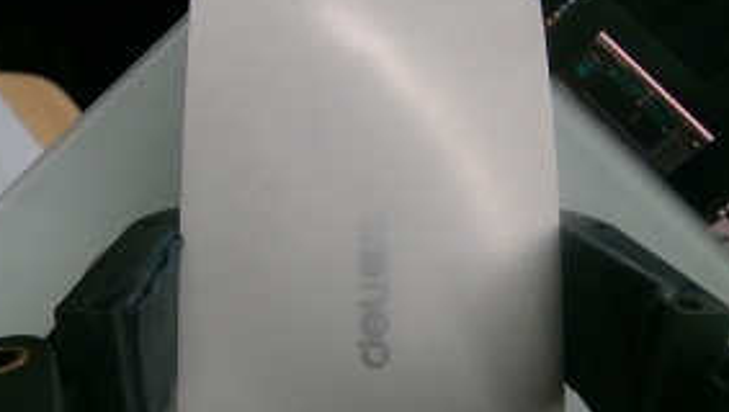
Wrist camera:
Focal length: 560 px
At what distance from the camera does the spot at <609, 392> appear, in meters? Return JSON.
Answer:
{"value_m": 0.081}
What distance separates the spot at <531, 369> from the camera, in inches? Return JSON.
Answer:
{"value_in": 3.5}
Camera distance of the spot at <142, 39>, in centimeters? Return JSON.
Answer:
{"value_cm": 128.5}
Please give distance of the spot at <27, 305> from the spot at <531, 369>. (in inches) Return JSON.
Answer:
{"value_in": 4.4}
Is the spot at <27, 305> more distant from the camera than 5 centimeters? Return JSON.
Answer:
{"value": true}
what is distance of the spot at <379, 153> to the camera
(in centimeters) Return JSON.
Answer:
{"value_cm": 9.1}
